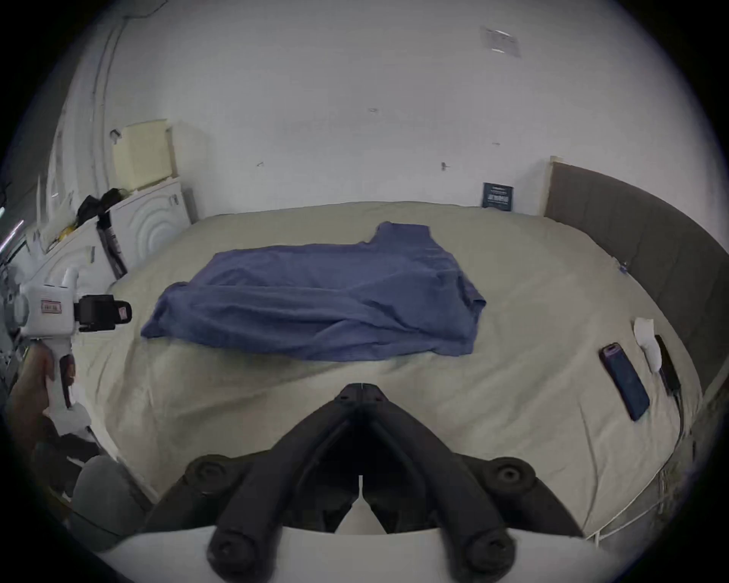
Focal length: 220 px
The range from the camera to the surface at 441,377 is 23 centimeters.
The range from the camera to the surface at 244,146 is 92 centimeters.
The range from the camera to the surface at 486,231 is 59 centimeters.
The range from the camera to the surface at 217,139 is 89 centimeters.
